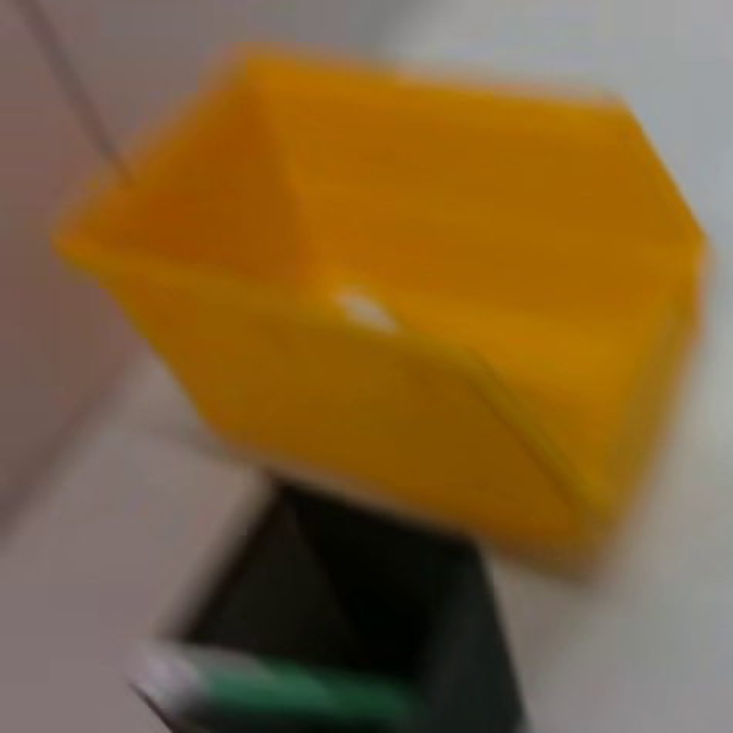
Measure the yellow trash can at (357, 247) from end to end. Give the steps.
Physical span ≈ 24.2 cm
Endpoints: (131, 163), (679, 367)
Span in the image = √((679 - 131)² + (367 - 163)²) = 585 px
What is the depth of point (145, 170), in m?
0.39
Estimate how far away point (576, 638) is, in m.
0.35
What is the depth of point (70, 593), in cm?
39.8
